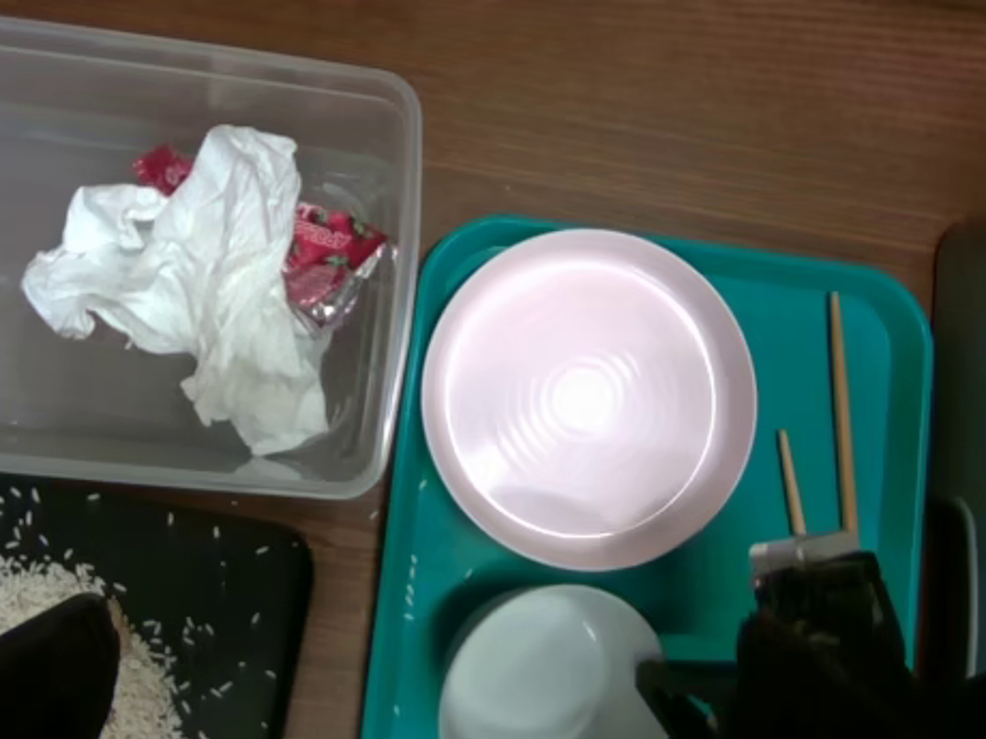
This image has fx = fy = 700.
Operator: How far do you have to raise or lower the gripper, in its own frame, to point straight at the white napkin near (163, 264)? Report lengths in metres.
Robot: down: 0.025 m
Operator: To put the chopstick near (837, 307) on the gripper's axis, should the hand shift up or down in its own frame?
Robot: down
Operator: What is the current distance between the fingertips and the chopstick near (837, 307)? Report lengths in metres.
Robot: 0.411 m
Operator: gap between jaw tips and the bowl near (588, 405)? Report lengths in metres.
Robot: 0.316 m
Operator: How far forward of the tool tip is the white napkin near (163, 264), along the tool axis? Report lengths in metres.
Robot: 0.268 m
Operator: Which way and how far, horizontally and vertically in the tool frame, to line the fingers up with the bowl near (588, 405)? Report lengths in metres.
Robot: right: 0.090 m, down: 0.112 m
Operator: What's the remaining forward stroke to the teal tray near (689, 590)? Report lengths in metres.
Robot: 0.235 m
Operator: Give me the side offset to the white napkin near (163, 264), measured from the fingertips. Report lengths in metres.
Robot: left: 0.133 m
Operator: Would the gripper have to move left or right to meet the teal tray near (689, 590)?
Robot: right
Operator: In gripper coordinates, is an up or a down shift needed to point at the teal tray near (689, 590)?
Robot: down
